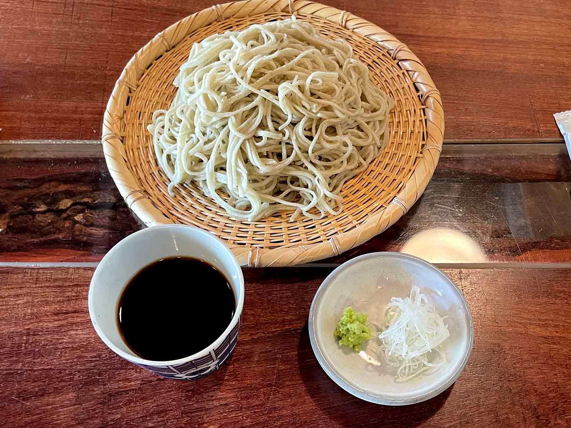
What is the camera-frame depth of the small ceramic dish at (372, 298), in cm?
32.6
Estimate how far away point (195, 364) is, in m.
0.284
